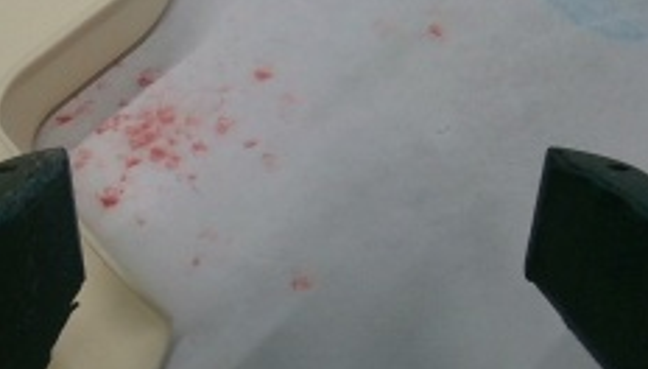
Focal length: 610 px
1. What's the depth to pixel column 51, row 185?
A) 15 in
B) 7 in
C) 31 in
D) 4 in
D
2. I want to know how far pixel column 1, row 300 is from the camera.
A) 4 in
B) 3 in
C) 2 in
B
3. Pixel column 135, row 174: less than 3 in from camera?
A) No
B) Yes
A
4. Tell me how far into the scene pixel column 249, row 328 sits, measured from the camera.
A) 5 in
B) 8 in
A
5. Does pixel column 381, row 331 fall at a range of less than 10 in from the camera?
A) No
B) Yes
B
6. Determine whether pixel column 392, row 331 is located at a distance greater than 3.8 in from the camera.
A) No
B) Yes
B
7. Could you work out the distance between pixel column 392, row 331 and pixel column 1, row 300?
A) 4 in
B) 3 in
B
